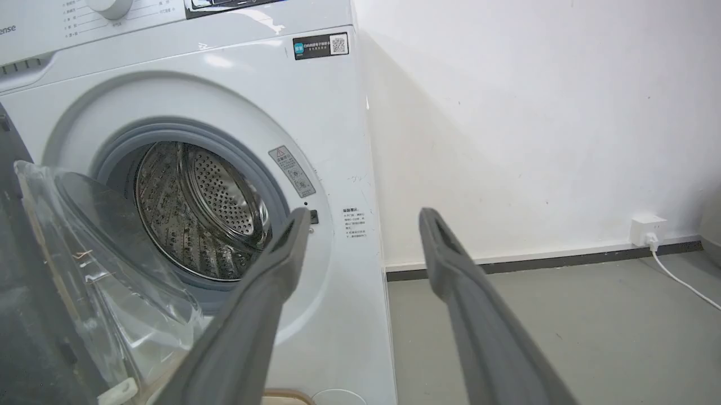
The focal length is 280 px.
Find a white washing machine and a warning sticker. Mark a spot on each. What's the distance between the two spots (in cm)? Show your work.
White washing machine: at (154, 85), depth ≈ 37.1 cm
Warning sticker: at (281, 155), depth ≈ 39.4 cm
Offset across the image ≈ 19.7 cm
Depth offset = 39.4 - 37.1 = 2.3 cm
Distance = √(offset across the image² + depth offset²) = √(19.7² + 2.3²) = 19.8 cm
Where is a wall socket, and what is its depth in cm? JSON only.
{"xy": [646, 224], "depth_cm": 88.4}
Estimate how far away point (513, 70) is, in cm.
77.6
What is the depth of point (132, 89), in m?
0.375
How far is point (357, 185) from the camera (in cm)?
38.3
